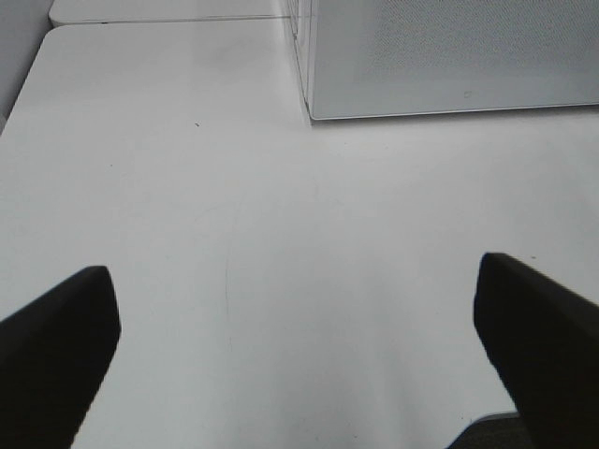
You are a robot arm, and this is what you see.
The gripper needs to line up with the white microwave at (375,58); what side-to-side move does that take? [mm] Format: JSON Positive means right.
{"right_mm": 84}

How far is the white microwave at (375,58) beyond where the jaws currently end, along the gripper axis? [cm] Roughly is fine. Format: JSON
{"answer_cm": 38}

